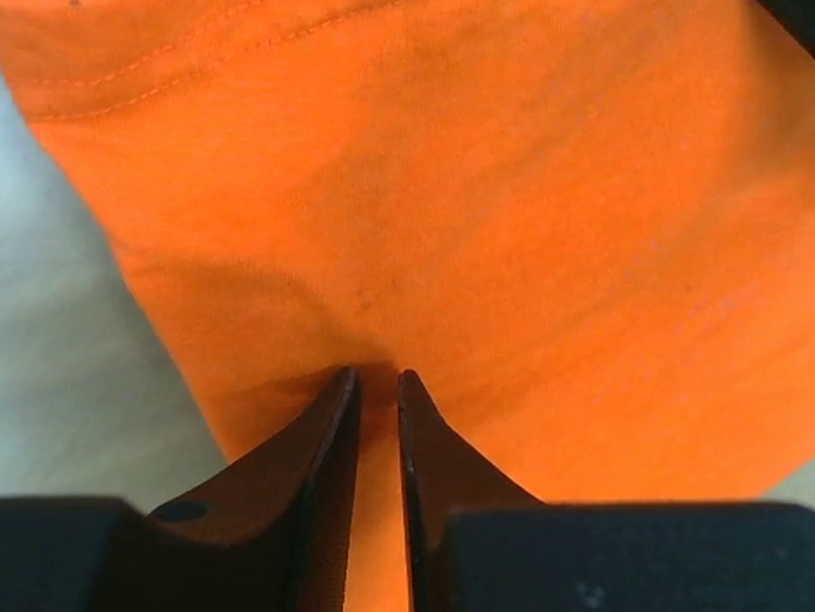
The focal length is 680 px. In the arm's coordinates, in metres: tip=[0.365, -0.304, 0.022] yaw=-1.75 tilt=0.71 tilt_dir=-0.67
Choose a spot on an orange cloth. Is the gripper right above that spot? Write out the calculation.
Orange cloth: pixel (479, 133)
Where the gripper would land: (370, 382)
Gap right in the picture: about 0.024 m
Gap up in the picture: about 0.054 m
Picture right, in the arm's axes = (cos(yaw), sin(yaw)) = (cos(-1.75), sin(-1.75)) = (-0.178, -0.984)
Picture up, in the arm's axes = (-sin(yaw), cos(yaw)) = (0.984, -0.178)
Move = gap right * picture right + gap up * picture up = 0.024 * (-0.178, -0.984) + 0.054 * (0.984, -0.178) = (0.049, -0.033) m
New position = tip + move = (0.365, -0.304) + (0.049, -0.033) = (0.414, -0.337) m
Distance to move = sqrt(0.049^2 + (-0.033)^2) = 0.059 m
Lined up (within 0.02 m)? 0.059 >= 0.02, so no
